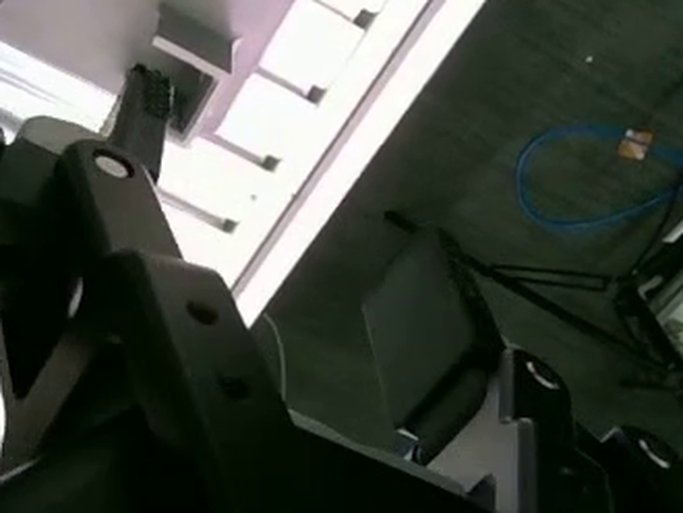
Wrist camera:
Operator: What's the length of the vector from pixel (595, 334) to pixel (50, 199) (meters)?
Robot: 1.29
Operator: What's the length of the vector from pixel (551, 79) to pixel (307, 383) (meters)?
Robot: 0.72
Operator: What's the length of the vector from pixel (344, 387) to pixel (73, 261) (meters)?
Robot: 1.56
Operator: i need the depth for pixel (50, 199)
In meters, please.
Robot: 0.11
